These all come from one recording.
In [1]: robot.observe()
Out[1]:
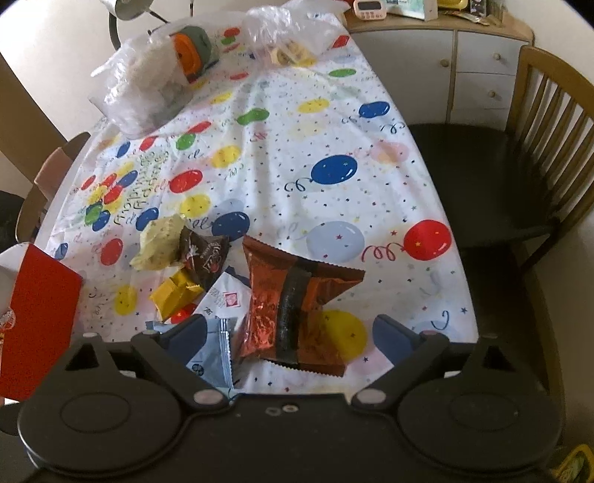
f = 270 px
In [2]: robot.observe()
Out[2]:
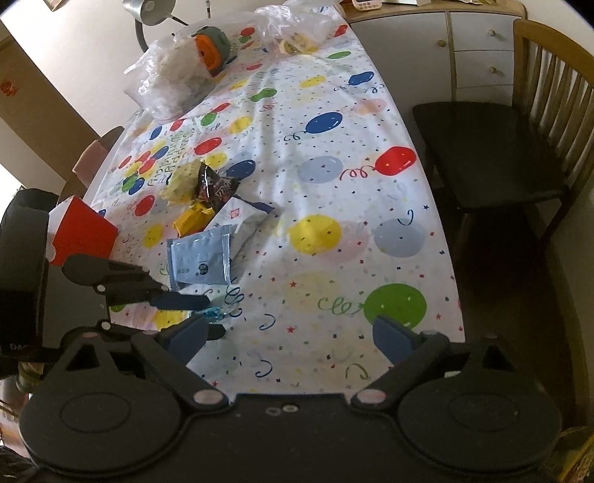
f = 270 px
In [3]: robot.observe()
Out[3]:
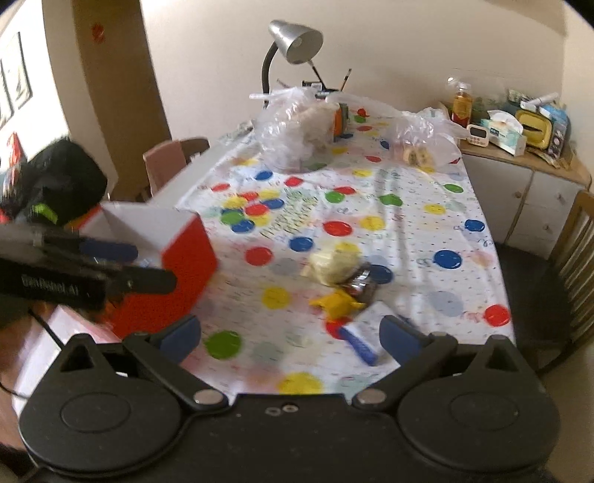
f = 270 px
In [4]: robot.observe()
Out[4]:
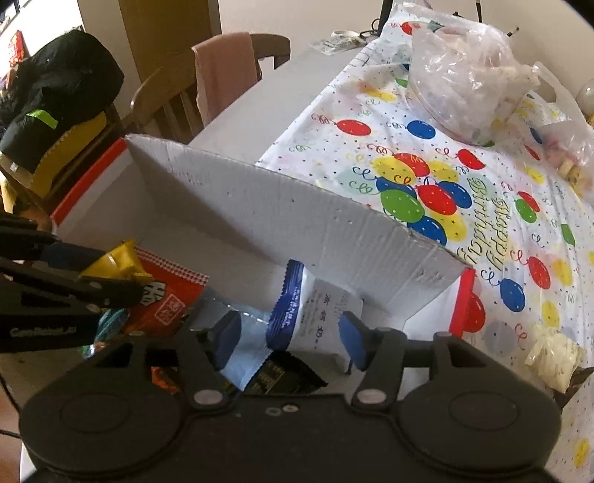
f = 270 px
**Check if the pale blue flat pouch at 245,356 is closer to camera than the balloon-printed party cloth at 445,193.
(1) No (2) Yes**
2

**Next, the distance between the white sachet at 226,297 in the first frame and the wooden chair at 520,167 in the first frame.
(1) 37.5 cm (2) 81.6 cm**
2

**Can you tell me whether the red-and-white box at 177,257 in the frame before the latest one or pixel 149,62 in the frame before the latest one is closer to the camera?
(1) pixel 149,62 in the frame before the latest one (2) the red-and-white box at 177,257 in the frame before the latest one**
2

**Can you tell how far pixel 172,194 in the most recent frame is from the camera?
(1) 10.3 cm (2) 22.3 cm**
2

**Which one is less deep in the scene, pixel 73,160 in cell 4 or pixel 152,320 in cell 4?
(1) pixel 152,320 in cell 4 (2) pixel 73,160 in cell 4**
1

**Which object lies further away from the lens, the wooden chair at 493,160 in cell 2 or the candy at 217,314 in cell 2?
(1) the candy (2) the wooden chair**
2

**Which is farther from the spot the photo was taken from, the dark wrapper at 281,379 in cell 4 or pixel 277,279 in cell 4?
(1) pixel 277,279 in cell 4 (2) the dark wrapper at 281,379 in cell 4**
1

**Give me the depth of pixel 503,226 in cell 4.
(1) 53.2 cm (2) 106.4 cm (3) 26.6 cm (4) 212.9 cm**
3

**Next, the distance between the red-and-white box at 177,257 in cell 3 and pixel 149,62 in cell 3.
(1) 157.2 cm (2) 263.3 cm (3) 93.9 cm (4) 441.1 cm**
2

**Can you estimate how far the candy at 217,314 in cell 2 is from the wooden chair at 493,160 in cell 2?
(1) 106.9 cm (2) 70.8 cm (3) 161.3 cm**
2

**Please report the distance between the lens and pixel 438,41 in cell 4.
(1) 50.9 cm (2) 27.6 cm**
2

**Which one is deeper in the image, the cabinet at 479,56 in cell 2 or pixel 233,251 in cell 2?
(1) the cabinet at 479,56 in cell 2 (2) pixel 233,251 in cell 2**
1

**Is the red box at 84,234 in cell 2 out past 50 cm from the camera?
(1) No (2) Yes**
1

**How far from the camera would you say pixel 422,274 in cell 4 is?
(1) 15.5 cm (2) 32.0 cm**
1

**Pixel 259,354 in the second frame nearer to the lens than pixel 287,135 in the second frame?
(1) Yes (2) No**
1

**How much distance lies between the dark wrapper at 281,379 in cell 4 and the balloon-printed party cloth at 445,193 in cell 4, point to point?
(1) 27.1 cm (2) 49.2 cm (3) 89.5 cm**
1

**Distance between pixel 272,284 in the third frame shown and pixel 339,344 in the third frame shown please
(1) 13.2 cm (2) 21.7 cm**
1

